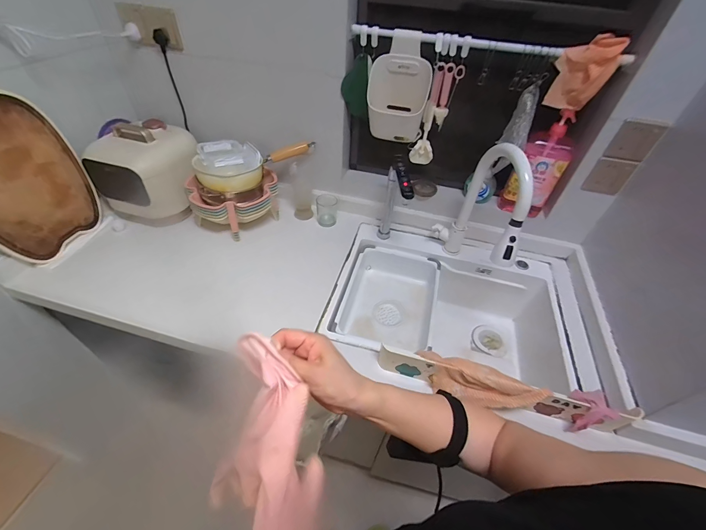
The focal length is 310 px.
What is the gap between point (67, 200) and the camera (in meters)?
0.85

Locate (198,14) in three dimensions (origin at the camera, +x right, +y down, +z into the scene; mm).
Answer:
(-406, -655, 826)

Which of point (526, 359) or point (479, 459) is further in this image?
point (526, 359)

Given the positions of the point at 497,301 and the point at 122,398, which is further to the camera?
the point at 122,398

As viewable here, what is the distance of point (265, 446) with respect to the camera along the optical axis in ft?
0.89

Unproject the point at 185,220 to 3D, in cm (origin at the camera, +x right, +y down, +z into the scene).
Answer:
(-53.2, -14.0, 100.1)

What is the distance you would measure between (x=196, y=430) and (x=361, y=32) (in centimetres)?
142.7

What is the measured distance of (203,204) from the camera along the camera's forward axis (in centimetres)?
91.2

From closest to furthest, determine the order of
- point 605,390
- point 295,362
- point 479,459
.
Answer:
point 295,362
point 479,459
point 605,390

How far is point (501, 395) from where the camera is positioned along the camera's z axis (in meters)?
0.62

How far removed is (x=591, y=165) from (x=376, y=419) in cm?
87.4

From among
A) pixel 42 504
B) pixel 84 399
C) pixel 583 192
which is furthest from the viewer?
pixel 42 504

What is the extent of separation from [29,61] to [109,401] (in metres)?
1.00

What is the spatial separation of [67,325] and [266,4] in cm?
107.2

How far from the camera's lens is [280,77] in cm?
88.6

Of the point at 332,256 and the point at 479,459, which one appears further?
the point at 332,256

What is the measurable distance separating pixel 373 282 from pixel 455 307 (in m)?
0.28

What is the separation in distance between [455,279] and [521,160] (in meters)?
0.45

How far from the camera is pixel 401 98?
2.847ft

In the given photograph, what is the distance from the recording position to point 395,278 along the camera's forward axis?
1.05m

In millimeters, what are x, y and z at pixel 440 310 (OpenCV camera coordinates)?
(293, 153, 1057)

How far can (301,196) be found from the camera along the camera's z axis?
1013 millimetres

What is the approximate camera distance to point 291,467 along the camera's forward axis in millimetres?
266
